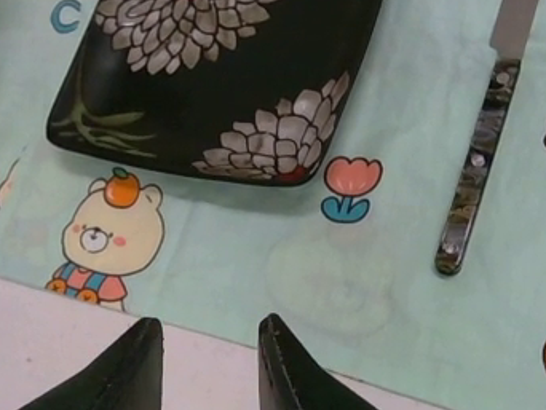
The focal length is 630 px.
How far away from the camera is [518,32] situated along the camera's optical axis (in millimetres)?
339

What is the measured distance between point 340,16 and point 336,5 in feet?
0.033

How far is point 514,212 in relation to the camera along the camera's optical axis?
30.6cm

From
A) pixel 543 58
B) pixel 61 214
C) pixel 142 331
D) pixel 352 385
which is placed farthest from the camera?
pixel 61 214

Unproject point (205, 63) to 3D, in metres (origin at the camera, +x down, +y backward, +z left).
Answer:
(-0.088, -0.398, 0.043)

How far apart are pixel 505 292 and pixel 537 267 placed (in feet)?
0.060

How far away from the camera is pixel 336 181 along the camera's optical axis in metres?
0.344

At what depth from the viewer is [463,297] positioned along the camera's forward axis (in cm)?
30.0

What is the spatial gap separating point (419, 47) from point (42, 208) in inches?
9.99

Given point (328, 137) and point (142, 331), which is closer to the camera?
point (142, 331)

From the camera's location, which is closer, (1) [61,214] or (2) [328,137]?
(2) [328,137]

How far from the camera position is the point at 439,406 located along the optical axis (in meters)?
0.286

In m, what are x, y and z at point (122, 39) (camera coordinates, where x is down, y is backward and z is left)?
(-0.110, -0.423, 0.101)

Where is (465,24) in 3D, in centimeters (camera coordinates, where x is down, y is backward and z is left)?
(-9.6, -35.1, -10.2)

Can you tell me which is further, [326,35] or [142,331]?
[326,35]

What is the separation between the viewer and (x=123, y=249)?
1.236ft

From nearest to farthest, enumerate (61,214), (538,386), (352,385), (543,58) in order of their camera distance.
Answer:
1. (538,386)
2. (352,385)
3. (543,58)
4. (61,214)

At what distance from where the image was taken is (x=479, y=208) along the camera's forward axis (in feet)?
1.023

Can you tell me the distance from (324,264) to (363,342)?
0.045m

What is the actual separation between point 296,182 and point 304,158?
1.6 cm

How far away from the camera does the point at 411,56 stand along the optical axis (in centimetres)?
35.5

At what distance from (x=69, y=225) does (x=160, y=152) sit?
0.082 m

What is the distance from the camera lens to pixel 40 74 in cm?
45.6
